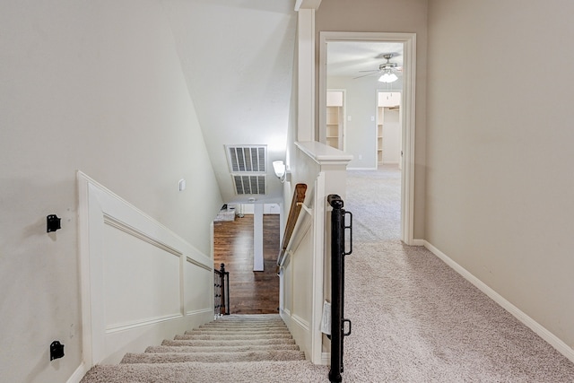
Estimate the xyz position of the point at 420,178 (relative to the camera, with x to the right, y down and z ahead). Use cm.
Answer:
(120, -12, 390)

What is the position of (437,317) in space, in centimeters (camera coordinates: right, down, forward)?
(89, 75, 256)

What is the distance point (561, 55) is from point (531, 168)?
0.59m

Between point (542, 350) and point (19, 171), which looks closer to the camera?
point (19, 171)

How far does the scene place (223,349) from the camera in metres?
2.73

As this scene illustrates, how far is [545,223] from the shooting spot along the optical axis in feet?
7.25

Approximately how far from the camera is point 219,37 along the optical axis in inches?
158

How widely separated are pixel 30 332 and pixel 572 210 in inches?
92.2

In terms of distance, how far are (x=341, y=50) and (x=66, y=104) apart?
5562 millimetres

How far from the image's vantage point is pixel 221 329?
469 cm

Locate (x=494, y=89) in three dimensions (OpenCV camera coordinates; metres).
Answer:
(1.29, -0.64, 2.68)

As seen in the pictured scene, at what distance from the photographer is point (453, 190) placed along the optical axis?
331cm

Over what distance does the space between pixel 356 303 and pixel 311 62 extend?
208 cm

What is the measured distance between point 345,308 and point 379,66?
21.0 feet

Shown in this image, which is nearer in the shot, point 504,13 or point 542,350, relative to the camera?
point 542,350

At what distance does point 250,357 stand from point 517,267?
62.6 inches

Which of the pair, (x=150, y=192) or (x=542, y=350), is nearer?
(x=542, y=350)

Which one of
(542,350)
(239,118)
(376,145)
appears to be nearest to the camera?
(542,350)

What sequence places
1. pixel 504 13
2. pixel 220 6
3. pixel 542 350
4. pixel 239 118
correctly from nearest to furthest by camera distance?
pixel 542 350 < pixel 504 13 < pixel 220 6 < pixel 239 118

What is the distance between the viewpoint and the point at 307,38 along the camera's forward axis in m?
3.70

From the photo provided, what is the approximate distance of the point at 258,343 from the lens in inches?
120

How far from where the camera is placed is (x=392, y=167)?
1120 cm

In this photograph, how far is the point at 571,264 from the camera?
203 centimetres
